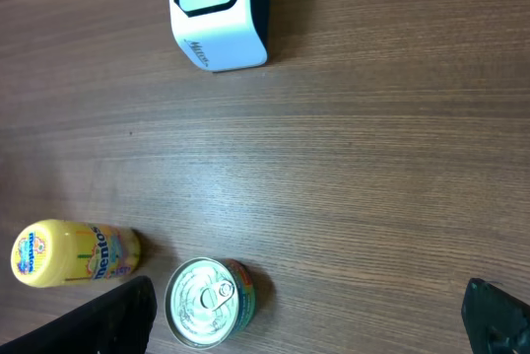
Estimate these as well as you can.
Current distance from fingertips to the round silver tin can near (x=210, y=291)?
~20.8 cm
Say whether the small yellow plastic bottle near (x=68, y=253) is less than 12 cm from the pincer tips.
no
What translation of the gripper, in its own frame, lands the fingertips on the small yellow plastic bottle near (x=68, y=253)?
left 20.5 cm, down 10.0 cm and forward 14.3 cm
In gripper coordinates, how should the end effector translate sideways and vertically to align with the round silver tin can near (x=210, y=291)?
left 8.6 cm and down 13.3 cm
